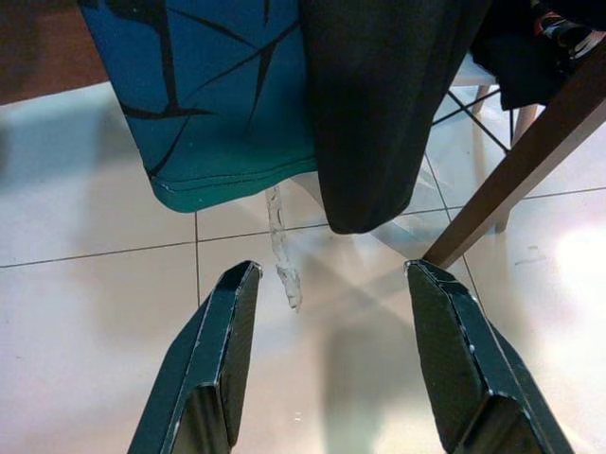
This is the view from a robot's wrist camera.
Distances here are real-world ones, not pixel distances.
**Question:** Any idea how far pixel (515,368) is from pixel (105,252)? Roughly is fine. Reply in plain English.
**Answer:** That's roughly 37in.

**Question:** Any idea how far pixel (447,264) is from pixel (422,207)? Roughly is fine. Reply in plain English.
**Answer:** That's roughly 7in.

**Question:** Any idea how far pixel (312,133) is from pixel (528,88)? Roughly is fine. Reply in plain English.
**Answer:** That's roughly 15in.

